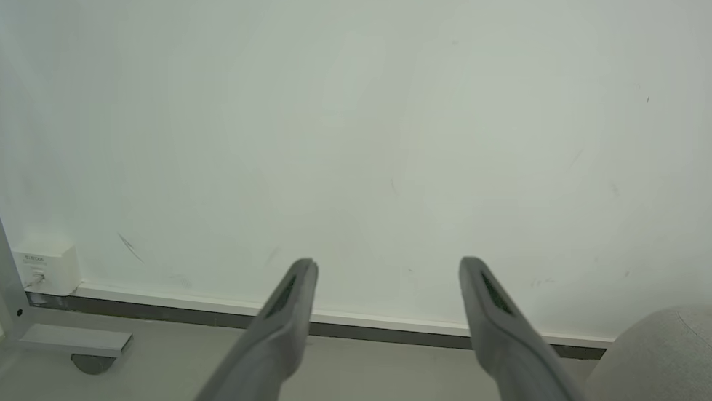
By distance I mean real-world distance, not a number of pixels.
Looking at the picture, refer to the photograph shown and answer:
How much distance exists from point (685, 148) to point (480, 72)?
42.8 cm

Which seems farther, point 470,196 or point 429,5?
point 470,196

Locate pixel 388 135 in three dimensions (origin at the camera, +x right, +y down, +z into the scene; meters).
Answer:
(0.056, -0.108, 0.611)

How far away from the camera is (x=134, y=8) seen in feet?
1.797

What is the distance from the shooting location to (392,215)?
666 millimetres

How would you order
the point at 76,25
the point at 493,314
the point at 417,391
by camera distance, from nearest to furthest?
the point at 493,314 < the point at 76,25 < the point at 417,391

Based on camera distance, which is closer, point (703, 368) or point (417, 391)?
point (703, 368)

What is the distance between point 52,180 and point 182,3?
0.388 meters

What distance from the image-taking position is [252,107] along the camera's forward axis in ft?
1.954

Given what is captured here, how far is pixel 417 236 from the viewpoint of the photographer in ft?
2.241

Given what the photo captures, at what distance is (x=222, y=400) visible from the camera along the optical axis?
0.061 meters

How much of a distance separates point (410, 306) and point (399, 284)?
0.064 meters

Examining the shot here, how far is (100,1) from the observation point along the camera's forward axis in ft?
1.786

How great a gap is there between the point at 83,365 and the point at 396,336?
1.945 ft

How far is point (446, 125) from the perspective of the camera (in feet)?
1.983

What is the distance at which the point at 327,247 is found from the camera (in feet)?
2.267

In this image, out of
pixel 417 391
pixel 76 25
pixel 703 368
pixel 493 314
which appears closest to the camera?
pixel 493 314

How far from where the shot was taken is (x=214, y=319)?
74.8 cm

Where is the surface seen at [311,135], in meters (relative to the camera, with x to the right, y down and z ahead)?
(-0.072, -0.108, 0.611)

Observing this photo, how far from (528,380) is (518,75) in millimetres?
609

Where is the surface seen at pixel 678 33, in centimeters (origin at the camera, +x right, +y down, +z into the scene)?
(52.0, -27.3, 54.4)

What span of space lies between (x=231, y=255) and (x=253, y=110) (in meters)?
0.280

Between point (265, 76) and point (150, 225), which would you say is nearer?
point (265, 76)
